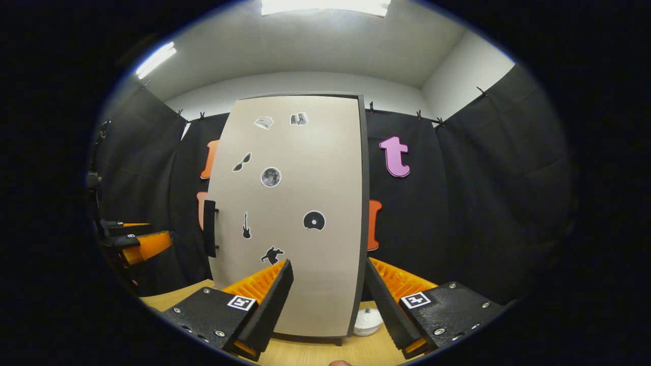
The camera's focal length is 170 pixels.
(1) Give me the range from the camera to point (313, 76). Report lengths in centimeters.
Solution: 141.3
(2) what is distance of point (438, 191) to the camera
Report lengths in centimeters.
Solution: 78.0
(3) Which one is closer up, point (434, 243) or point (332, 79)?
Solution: point (434, 243)
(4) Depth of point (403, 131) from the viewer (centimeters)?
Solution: 84.6
